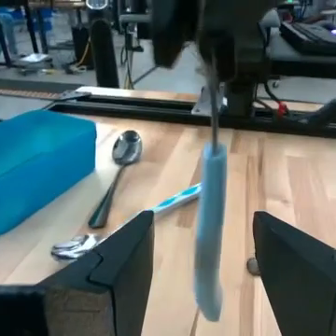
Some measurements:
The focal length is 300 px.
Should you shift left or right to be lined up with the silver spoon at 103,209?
Left

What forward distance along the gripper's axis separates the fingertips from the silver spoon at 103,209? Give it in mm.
Around 221 mm

